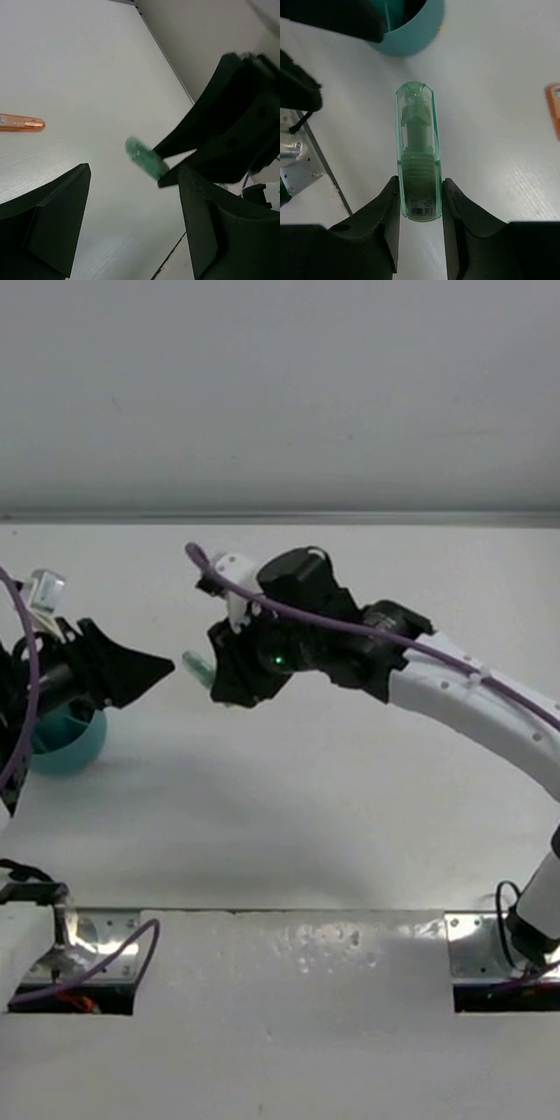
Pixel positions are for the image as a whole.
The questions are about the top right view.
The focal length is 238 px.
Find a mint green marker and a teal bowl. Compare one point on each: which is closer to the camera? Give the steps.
Mint green marker: pixel (419, 154), depth ≈ 13.1 cm
Teal bowl: pixel (413, 30), depth ≈ 31.9 cm
Depths: 13.1 < 31.9
Answer: mint green marker
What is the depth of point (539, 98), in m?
0.34
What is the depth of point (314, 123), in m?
0.44
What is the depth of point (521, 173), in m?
0.35
